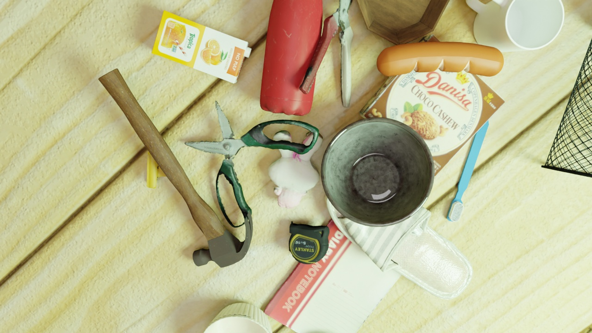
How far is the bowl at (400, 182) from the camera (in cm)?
58.3
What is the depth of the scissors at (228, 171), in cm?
61.5
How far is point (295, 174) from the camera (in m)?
0.611
